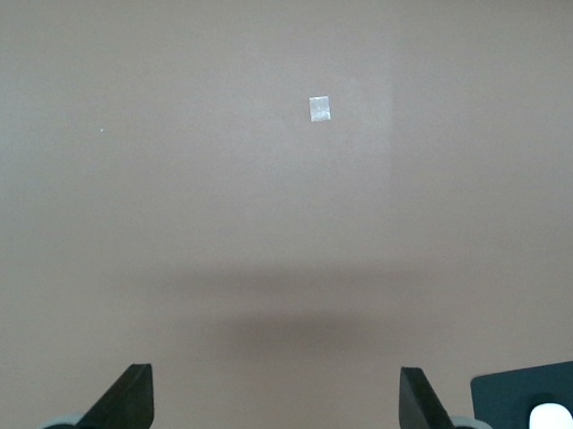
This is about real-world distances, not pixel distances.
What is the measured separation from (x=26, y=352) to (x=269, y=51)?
1.686ft

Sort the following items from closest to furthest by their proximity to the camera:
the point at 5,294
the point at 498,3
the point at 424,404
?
1. the point at 424,404
2. the point at 498,3
3. the point at 5,294

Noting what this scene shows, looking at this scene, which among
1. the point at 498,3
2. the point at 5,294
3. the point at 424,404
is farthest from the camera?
the point at 5,294

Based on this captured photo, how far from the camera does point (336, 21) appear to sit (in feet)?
1.710

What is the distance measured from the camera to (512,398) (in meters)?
0.548

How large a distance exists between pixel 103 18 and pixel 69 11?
43 millimetres

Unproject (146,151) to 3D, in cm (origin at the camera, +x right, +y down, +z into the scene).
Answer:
(-18.0, -8.0, 54.6)

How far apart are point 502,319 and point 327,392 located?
10.00 inches

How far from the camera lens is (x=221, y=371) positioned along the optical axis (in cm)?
56.4

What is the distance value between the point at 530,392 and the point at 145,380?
0.579 metres

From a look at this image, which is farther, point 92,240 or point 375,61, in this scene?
point 92,240

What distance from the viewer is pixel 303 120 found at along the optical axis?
0.534 metres

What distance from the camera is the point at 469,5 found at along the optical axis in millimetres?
512

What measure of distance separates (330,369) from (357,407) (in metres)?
0.066

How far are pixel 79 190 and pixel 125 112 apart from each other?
0.118 metres

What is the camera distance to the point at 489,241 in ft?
1.756

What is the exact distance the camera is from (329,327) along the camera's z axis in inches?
21.79

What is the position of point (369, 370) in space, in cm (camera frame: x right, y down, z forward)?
(11.1, 20.9, 55.5)

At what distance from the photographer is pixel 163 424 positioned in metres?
0.574

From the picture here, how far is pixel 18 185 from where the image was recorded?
557mm

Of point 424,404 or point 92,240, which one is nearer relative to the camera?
point 424,404

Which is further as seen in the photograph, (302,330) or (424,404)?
(302,330)

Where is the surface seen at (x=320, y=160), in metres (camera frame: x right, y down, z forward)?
(0.044, -0.069, 0.537)
